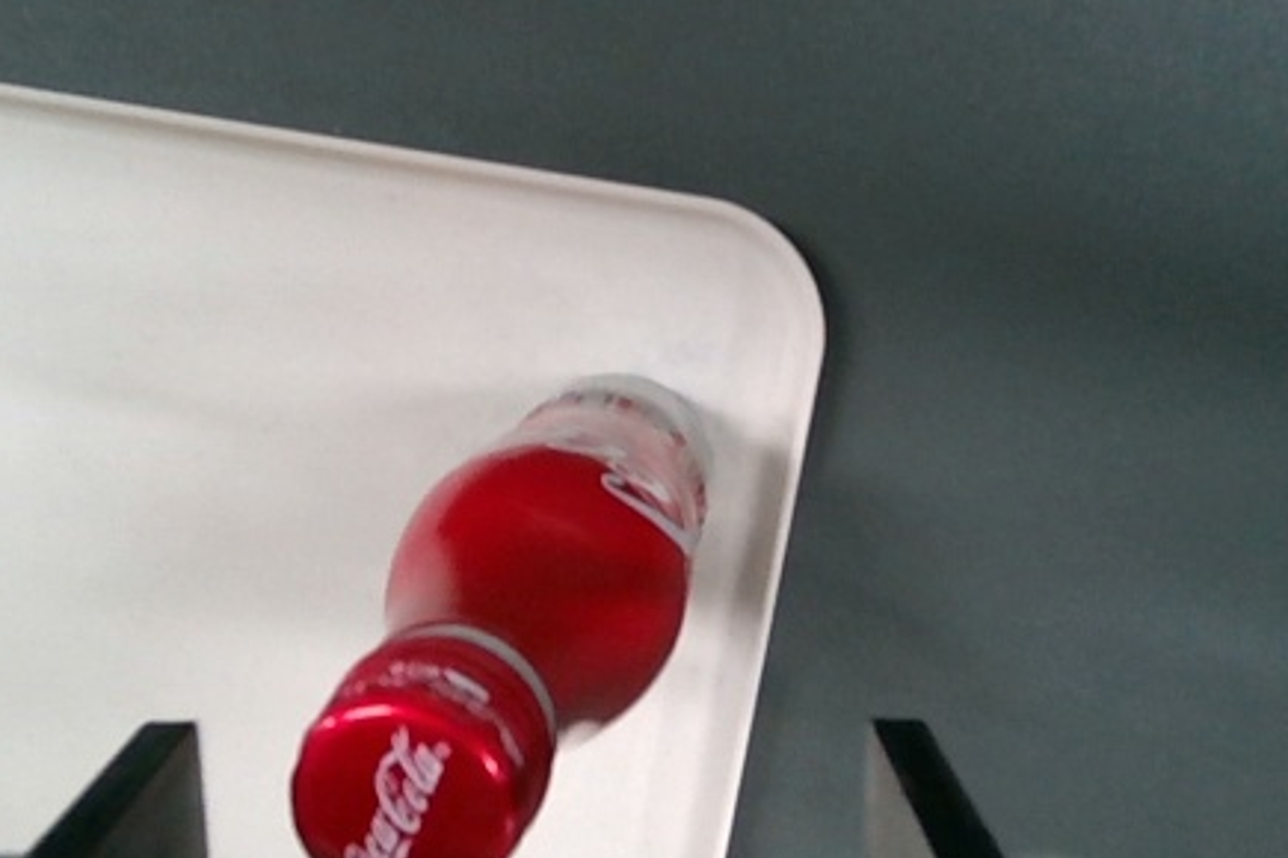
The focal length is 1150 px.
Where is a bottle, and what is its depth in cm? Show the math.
Position in the image: (543, 566)
Endpoints: (388, 582), (629, 703)
Apparent span = √((629 − 388)² + (703 − 582)²) = 270 px
Actual span ≈ 4.4 cm
Depth = focal length × actual span / apparent span = 1150 × 4.4 / 270 = 18.7 cm
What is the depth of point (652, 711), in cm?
31.3
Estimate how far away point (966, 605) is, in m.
0.302
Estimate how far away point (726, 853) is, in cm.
31.6
